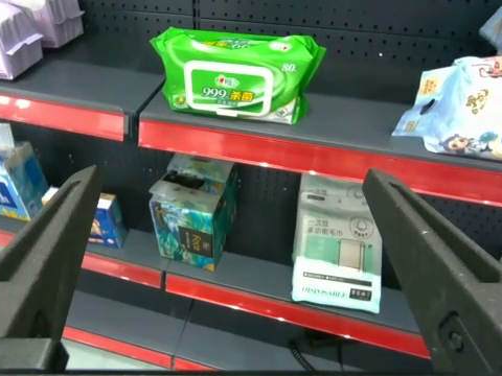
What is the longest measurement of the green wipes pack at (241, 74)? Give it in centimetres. about 18.6 centimeters
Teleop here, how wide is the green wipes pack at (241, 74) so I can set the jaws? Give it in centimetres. about 10.7 centimeters
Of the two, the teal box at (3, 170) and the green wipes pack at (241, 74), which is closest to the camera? the green wipes pack
